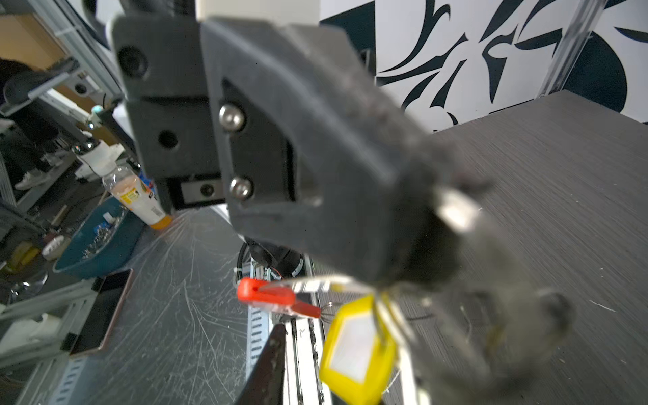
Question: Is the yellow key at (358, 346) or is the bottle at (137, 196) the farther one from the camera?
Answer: bottle

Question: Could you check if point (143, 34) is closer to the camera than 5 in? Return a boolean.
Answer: true

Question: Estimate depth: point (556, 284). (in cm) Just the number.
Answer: 32.7

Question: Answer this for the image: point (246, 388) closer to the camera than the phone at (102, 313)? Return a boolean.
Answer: true

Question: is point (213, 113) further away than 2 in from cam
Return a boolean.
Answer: true

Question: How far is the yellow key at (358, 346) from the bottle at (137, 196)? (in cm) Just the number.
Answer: 64.4

